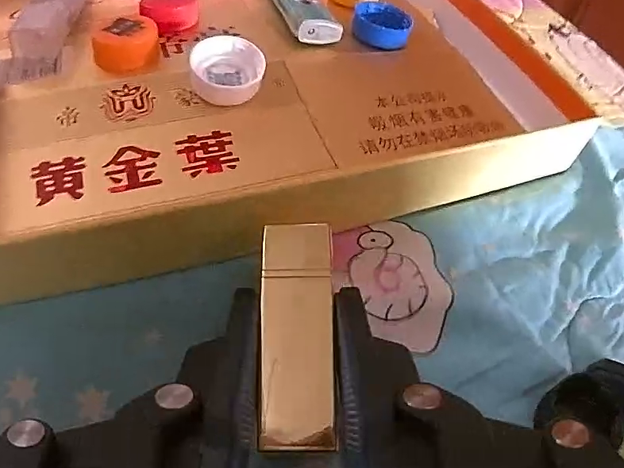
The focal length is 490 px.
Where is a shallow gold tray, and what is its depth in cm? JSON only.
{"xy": [162, 248], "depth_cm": 13.3}
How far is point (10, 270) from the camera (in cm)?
11.5
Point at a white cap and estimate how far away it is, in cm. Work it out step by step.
Pixel: (227, 71)
Endpoints: (190, 69), (265, 69)
Span in the image = 265 − 190 = 75 px
Physical span ≈ 3.0 cm
Depth = focal length × physical span / span in the image = 490 × 3.0 / 75 = 19.6 cm
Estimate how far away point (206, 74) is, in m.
0.188
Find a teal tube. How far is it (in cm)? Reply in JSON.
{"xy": [298, 2], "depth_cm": 23.1}
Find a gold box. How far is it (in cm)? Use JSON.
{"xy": [296, 335], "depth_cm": 11.1}
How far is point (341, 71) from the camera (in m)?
0.220
